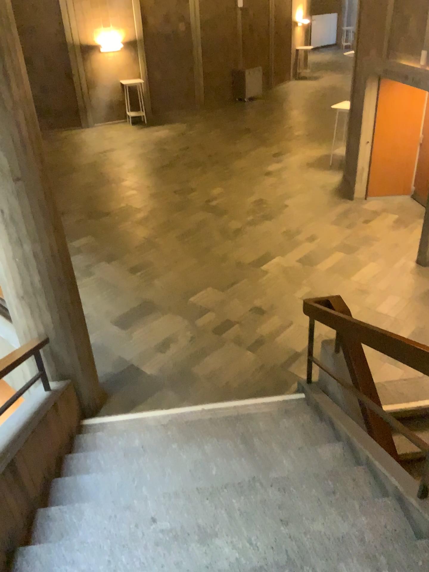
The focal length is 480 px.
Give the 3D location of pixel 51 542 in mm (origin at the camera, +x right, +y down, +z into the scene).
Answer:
(-816, 1324, 2393)

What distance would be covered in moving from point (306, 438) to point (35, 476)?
1784 millimetres

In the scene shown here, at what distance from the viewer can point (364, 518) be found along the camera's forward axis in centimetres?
236

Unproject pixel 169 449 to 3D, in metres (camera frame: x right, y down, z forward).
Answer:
(-0.31, 1.22, 3.41)

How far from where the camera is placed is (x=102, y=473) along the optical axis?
3121mm

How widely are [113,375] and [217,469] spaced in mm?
2053

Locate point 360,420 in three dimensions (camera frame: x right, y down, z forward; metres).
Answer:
(1.04, 1.00, 3.38)

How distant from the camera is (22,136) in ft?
9.76

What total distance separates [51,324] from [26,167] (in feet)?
3.93

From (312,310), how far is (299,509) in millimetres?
1513

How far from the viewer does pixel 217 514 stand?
2.53 m

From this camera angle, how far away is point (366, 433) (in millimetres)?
3148

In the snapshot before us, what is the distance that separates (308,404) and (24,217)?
2.65 m

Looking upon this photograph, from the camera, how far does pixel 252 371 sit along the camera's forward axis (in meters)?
4.71

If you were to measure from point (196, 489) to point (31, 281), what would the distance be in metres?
1.84

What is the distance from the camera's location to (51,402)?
129 inches

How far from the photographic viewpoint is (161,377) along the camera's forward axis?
4.72 meters

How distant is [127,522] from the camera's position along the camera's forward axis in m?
2.51
